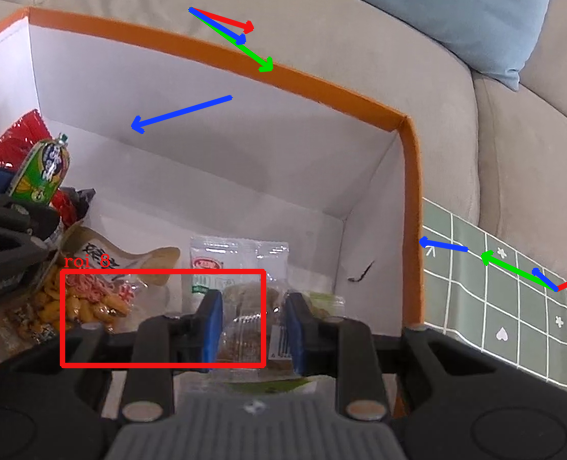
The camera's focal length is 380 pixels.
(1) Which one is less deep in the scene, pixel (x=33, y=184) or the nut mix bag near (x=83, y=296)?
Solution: pixel (x=33, y=184)
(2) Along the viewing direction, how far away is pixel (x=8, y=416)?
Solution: 4.6 centimetres
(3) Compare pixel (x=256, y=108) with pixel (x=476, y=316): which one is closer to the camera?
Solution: pixel (x=256, y=108)
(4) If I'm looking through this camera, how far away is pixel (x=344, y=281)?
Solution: 24.9 centimetres
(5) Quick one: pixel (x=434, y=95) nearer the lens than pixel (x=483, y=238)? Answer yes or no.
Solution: no
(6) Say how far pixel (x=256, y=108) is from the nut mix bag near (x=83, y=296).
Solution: 15.9 centimetres
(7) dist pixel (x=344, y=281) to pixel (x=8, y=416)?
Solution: 22.1 centimetres
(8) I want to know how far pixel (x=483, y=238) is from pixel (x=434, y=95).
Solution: 24.5 centimetres
